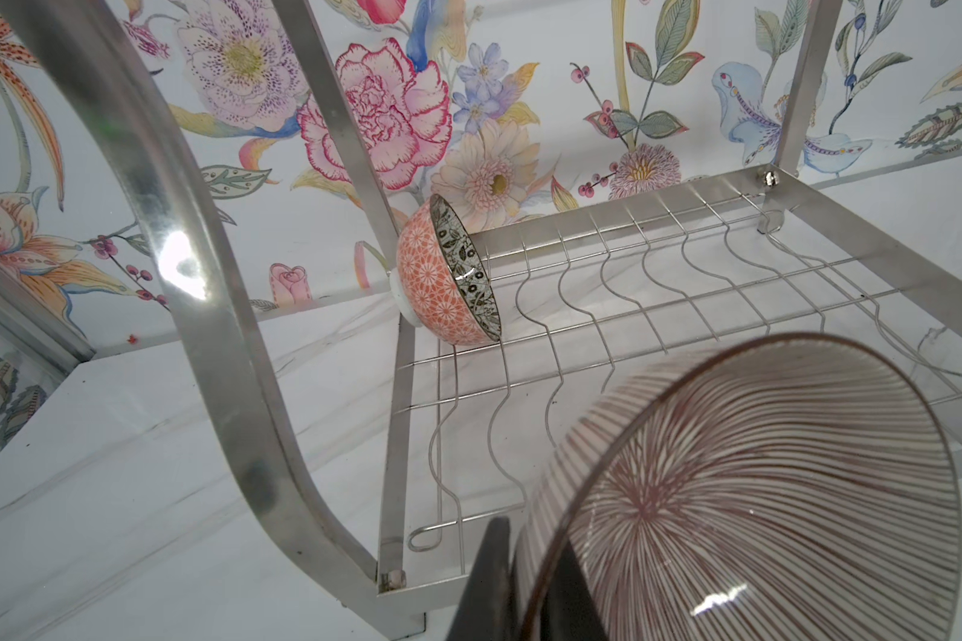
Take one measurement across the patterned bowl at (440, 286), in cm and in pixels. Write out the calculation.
True size ~ 9.1 cm
Edges: (410, 218), (466, 344)
Size in the image = sqrt((466 - 410)**2 + (344 - 218)**2) = 138 px
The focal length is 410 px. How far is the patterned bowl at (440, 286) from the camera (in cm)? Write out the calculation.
Distance = focal length * true size / size in the image = 410 * 9.1 / 138 = 27.0 cm
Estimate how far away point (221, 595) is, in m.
0.256
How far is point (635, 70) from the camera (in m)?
0.427
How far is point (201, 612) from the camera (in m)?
0.250
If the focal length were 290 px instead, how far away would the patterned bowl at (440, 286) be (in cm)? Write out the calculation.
Distance = focal length * true size / size in the image = 290 * 9.1 / 138 = 19.1 cm
